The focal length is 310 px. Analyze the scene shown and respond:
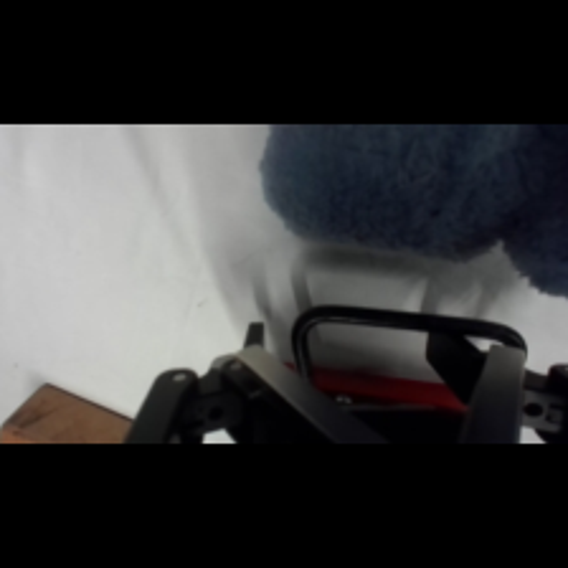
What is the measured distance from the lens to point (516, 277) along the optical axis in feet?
0.48

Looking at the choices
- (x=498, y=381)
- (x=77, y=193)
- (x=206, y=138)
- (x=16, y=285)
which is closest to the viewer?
(x=498, y=381)

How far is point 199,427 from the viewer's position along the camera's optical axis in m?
0.10

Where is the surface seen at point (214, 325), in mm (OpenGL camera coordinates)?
(-42, -23, -184)

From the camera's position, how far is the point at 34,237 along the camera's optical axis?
16.8 centimetres

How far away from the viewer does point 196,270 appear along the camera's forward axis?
0.17 m

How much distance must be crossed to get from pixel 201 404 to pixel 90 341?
0.468ft

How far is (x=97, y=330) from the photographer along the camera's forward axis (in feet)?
0.65

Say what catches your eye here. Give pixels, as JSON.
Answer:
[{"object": "blue cloth", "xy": [419, 191]}]

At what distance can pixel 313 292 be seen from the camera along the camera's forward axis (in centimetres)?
16.5

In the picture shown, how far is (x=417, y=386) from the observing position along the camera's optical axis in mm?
174

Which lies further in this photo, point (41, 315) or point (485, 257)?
point (41, 315)

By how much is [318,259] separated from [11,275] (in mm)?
183

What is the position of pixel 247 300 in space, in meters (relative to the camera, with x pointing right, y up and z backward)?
(-0.021, -0.007, -0.172)

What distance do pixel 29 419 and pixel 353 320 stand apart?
228mm

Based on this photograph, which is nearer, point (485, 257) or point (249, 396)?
point (249, 396)

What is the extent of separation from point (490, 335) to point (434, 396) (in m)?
0.05

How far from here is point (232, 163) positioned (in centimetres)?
13.7
